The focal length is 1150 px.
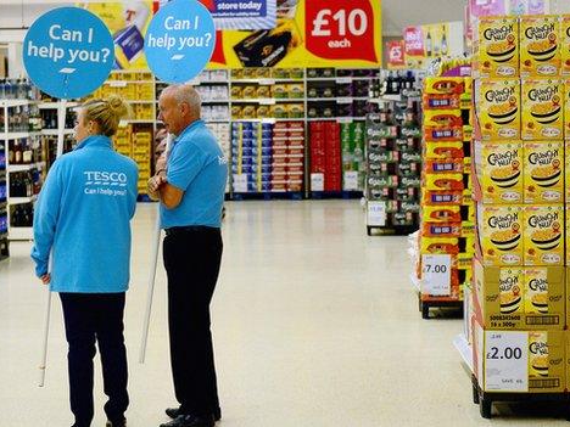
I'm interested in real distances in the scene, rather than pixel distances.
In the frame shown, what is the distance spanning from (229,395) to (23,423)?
1131mm

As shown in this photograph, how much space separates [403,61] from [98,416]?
43.6ft

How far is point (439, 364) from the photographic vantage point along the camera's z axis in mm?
6892

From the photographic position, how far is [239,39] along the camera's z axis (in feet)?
67.4

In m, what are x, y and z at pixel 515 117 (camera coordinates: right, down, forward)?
(1.12, -0.47, 5.54)

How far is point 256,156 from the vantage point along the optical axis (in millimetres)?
20817

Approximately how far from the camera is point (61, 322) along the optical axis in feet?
27.8

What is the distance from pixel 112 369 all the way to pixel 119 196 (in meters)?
0.78

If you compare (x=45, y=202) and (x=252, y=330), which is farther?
(x=252, y=330)

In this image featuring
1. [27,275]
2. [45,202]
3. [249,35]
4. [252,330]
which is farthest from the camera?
[249,35]

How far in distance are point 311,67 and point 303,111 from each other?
0.82 metres

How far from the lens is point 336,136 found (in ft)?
68.6

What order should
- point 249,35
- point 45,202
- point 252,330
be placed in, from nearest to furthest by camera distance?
point 45,202 → point 252,330 → point 249,35

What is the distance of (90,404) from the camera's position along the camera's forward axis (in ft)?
16.7

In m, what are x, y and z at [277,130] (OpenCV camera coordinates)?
(-0.14, -1.51, 20.85)

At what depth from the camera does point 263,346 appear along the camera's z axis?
7513mm

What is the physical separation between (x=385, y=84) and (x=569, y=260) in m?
9.64

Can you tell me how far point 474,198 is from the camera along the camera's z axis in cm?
577

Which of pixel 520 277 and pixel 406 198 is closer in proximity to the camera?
pixel 520 277

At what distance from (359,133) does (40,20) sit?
14.9m

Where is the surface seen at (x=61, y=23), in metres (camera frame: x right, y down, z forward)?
(-1.19, -1.01, 6.10)

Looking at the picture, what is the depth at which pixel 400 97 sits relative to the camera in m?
13.6

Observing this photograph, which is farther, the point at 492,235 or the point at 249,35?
the point at 249,35
